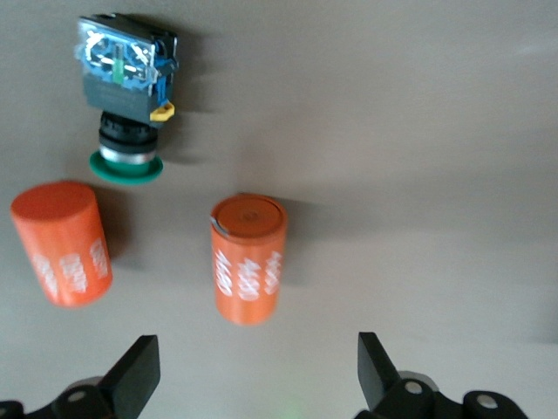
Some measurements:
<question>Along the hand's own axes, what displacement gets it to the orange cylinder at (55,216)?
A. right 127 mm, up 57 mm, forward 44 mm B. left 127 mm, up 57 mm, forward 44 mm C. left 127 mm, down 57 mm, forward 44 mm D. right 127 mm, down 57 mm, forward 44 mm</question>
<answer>B</answer>
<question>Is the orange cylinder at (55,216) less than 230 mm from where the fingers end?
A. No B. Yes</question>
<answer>B</answer>
